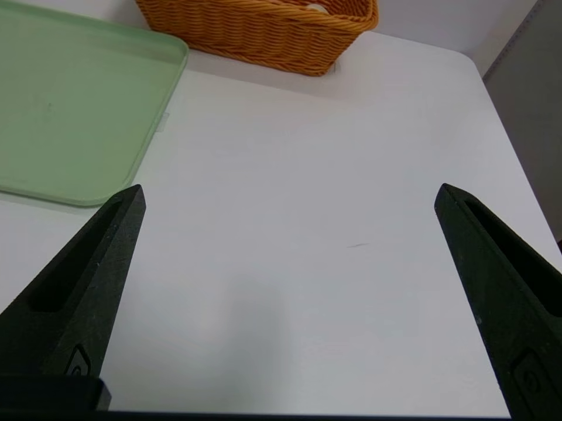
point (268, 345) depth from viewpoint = 26 centimeters.
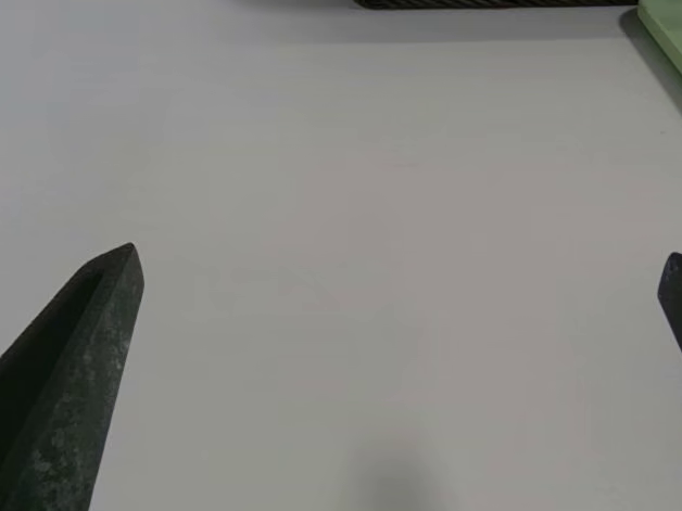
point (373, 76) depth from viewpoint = 39 centimeters.
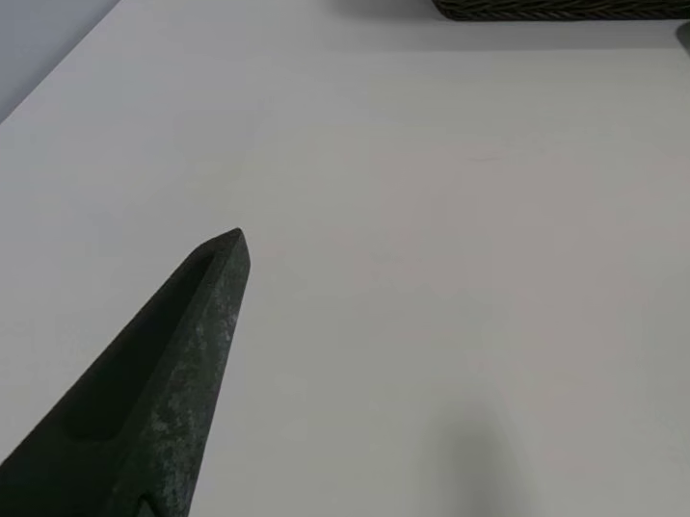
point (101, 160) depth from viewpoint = 35 centimeters.
